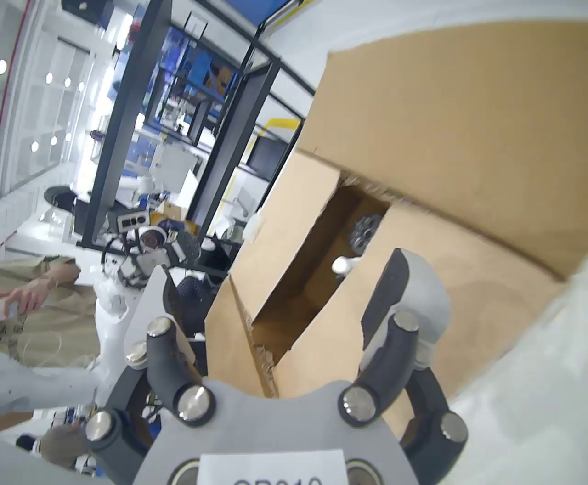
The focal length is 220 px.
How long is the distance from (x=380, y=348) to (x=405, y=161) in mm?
146

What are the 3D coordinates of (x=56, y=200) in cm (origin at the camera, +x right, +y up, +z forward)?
(-136.0, 24.4, 123.4)

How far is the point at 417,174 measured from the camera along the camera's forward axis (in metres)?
0.15

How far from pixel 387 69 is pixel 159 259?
43.2cm

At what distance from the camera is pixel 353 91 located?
0.716 ft

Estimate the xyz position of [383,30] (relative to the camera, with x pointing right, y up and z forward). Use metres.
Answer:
(0.693, 1.506, 1.450)

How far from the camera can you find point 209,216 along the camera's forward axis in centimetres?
79.4

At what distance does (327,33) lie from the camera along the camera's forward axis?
6.609ft

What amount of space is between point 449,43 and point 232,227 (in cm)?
108.3

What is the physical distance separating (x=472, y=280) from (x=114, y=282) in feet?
1.78

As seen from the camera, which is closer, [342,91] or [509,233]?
[509,233]

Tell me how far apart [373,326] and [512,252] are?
3.49 inches

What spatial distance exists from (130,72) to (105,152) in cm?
22.1

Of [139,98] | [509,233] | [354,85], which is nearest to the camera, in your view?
[509,233]

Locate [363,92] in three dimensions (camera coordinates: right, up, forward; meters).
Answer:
(0.074, 0.144, 0.207)

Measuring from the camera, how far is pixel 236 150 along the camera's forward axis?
0.73 metres

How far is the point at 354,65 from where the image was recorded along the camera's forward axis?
21.9cm

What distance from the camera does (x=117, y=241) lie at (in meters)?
0.44

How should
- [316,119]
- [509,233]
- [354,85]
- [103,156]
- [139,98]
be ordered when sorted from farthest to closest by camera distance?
[139,98] > [103,156] > [316,119] > [354,85] > [509,233]

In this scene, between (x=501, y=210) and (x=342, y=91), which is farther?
(x=342, y=91)

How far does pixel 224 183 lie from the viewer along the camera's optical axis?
0.77 meters

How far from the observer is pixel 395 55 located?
17.7 cm
